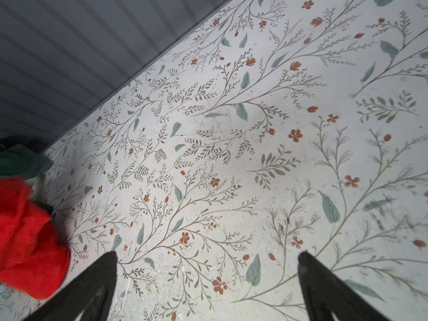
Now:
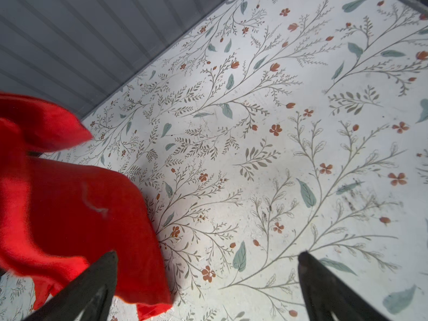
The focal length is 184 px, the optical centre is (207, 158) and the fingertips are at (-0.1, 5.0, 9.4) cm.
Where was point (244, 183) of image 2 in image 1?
[260, 191]
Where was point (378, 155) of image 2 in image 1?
[414, 170]
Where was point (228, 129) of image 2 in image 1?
[243, 132]
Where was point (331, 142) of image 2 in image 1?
[358, 152]
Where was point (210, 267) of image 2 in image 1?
[221, 278]
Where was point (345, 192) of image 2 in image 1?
[374, 209]
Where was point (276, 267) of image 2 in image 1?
[293, 285]
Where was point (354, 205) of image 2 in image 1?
[384, 224]
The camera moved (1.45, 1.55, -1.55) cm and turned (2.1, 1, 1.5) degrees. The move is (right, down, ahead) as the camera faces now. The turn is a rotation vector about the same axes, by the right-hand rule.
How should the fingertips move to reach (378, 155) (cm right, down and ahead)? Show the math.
Same point in image 1: (414, 170)
Lens distortion: small
Corrected for the turn = (414, 170) rotated by (-2.1, -1, -1.5) degrees = (408, 171)
Shift in x = 408 - 378 = 30 px
Pixels from centre = 408 - 207 = 201 px
Depth = (focal length * move right - pixels from centre * move ahead) / shift = (184 * 1.45 - 201 * (-1.55)) / 30 = (266.8 - (-311.55)) / 30 = 578.35 / 30 = 19.3 cm
Right of the camera ≈ 18.1 cm
Down from the camera ≈ -0.3 cm
Offset = (right, down, depth) - fingertips = (18.1, -0.3, 19.3) - (-0.1, 5.0, 9.4) = (18.2, -5.3, 9.9) cm
Would closing now pinch that exact spot? no
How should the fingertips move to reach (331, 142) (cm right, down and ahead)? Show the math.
Same point in image 1: (358, 152)
Lens distortion: small
Corrected for the turn = (358, 152) rotated by (-2.1, -1, -1.5) degrees = (352, 155)
Shift in x = 352 - 331 = 21 px
Pixels from centre = 352 - 207 = 145 px
Depth = (focal length * move right - pixels from centre * move ahead) / shift = (184 * 1.45 - 145 * (-1.55)) / 21 = (266.8 - (-224.75)) / 21 = 491.55 / 21 = 23.4 cm
Right of the camera ≈ 15.9 cm
Down from the camera ≈ -1.9 cm
Offset = (right, down, depth) - fingertips = (15.9, -1.9, 23.4) - (-0.1, 5.0, 9.4) = (16.0, -6.9, 14.0) cm
Would closing now pinch that exact spot? no
